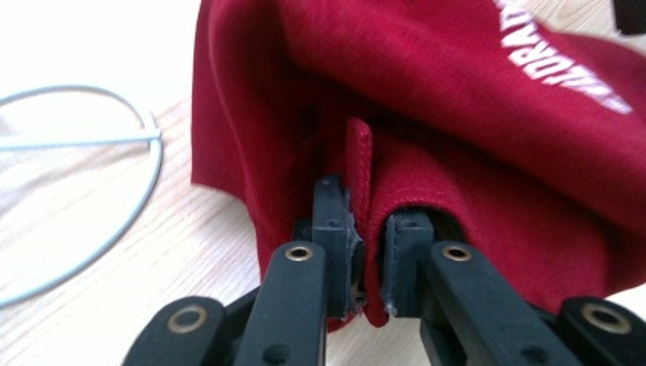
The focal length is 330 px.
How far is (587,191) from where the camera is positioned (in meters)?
0.09

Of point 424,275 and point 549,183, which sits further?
point 549,183

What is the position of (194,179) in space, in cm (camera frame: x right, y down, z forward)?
(-6.3, -0.2, 16.0)

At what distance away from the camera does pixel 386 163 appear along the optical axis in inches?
3.76

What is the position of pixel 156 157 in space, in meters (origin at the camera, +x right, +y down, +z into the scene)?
(-0.089, -0.014, 0.175)

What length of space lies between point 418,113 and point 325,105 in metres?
0.03

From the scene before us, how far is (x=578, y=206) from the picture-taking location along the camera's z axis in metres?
0.10

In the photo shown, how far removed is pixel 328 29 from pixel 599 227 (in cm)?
10.1

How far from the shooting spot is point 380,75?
8.2cm

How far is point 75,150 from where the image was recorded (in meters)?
0.18

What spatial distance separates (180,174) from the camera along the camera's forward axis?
0.17 metres

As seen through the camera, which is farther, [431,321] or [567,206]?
[567,206]

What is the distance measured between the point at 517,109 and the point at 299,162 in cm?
6.4

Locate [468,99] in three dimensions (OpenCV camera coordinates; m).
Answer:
(0.038, -0.022, 0.087)

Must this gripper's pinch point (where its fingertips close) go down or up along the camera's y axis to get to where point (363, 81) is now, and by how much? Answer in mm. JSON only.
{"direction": "up", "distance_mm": 33}

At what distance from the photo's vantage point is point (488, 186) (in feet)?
0.34

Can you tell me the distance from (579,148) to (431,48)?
0.159 ft

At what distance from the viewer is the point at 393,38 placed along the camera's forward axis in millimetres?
81

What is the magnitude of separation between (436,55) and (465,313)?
6.4 centimetres

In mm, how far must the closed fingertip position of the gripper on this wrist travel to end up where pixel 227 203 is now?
77

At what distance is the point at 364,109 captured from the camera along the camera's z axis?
10.3 centimetres

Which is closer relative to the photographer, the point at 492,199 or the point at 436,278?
the point at 436,278

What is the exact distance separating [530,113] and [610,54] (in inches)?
3.87

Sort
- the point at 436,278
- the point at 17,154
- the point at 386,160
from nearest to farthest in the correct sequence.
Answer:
the point at 436,278
the point at 386,160
the point at 17,154

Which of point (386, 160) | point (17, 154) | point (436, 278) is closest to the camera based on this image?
point (436, 278)

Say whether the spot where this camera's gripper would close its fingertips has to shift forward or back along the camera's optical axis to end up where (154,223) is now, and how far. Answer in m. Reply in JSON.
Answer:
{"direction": "forward", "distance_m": 0.046}

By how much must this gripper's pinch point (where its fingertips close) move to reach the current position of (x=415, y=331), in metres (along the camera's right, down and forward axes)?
(0.028, 0.053, 0.020)
